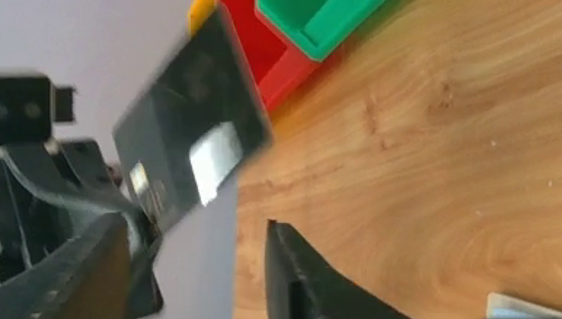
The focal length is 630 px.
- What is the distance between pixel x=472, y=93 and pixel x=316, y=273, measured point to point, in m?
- About 0.297 meters, straight-line.
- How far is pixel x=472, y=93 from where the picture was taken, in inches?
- It's about 14.9 inches away.
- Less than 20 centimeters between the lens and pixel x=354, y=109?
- no
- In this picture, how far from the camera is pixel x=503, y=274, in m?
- Pixel x=503, y=274 sits about 0.343 meters away.
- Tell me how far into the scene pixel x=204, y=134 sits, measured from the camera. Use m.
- About 0.203 meters from the camera.
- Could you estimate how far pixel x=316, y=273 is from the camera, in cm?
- Approximately 10.6 centimeters.
